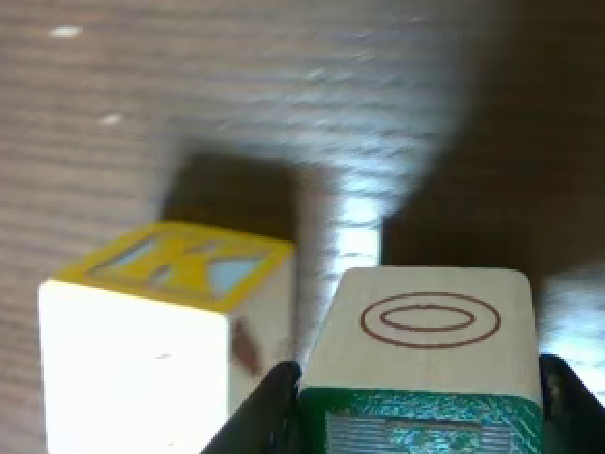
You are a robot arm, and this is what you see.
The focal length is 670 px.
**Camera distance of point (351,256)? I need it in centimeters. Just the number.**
12.1

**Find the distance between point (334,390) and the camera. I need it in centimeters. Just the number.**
8.0

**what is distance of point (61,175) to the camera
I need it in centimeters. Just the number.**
13.8

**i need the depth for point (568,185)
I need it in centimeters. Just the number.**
10.4

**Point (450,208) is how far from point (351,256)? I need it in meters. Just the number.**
0.020

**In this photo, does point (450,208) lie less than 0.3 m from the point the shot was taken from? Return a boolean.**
True

